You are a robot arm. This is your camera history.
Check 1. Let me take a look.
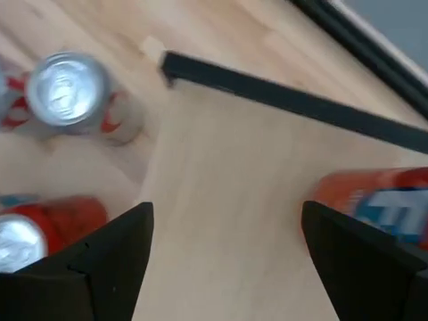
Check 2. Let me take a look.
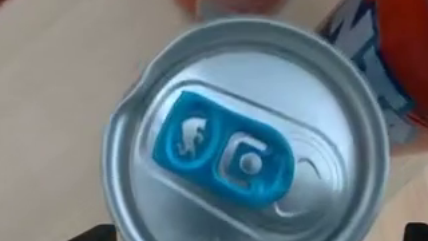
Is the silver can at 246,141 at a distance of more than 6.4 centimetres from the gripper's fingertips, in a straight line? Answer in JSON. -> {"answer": false}
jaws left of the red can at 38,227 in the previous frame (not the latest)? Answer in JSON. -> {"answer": false}
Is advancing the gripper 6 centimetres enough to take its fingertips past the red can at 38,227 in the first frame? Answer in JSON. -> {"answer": false}
